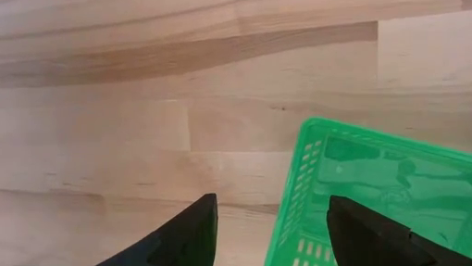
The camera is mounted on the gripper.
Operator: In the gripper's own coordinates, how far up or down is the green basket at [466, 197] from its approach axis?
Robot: Move the gripper 0.049 metres down.
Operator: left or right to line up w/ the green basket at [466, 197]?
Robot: It's right for the green basket at [466, 197].
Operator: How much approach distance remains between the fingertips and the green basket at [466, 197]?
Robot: 0.091 metres forward.
